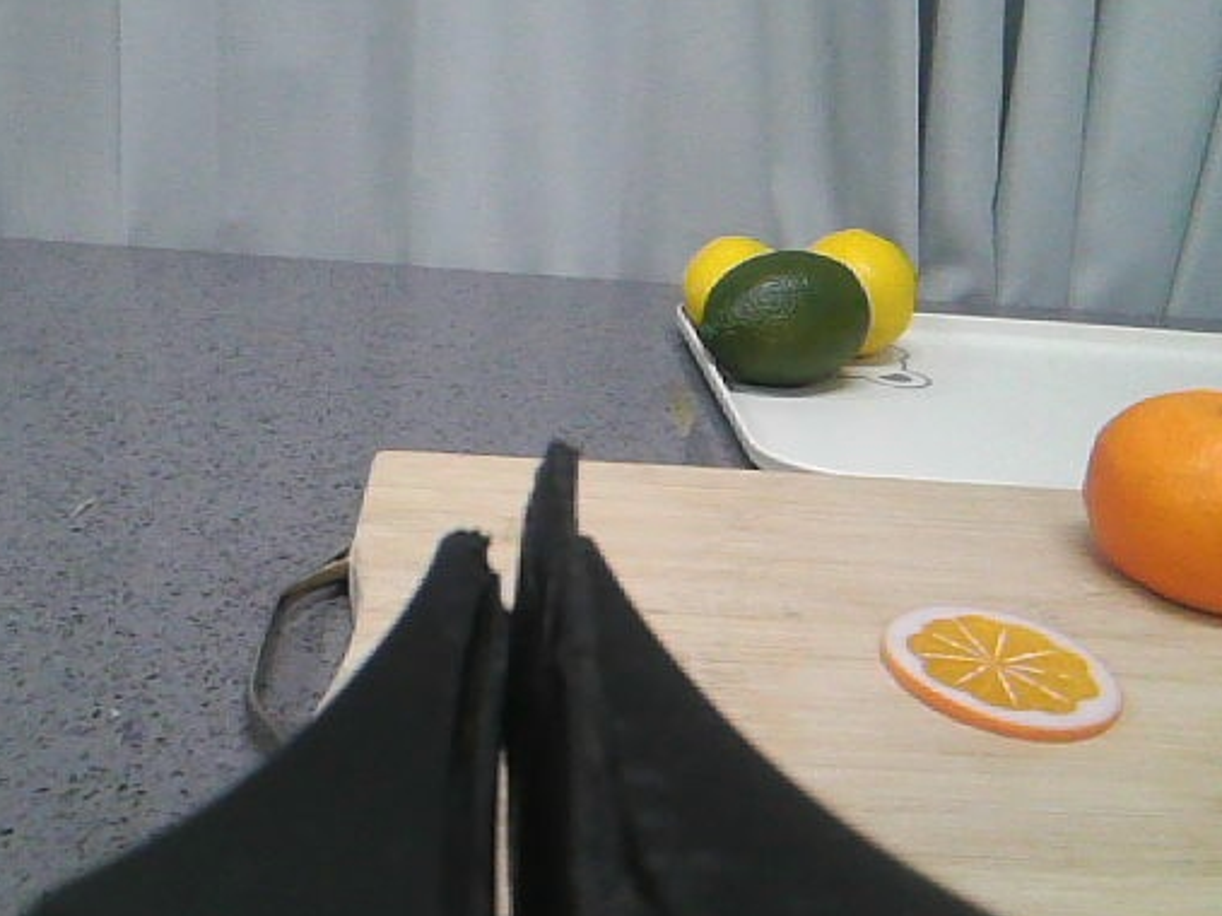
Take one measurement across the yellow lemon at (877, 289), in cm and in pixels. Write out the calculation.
Real span ≈ 6.3 cm
Opposite edges: (850, 230), (899, 337)
Span in pixels = √((899 − 850)² + (337 − 230)²) = 118 px
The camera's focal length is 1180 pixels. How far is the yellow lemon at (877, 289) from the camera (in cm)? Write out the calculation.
Depth = focal length × real span / span in pixels = 1180 × 6.3 / 118 = 63.0 cm
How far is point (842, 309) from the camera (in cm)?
55.0
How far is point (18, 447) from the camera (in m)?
0.44
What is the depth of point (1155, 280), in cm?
81.1
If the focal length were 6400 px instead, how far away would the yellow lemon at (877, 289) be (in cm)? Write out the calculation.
Depth = focal length × real span / span in pixels = 6400 × 6.3 / 118 = 341.7 cm
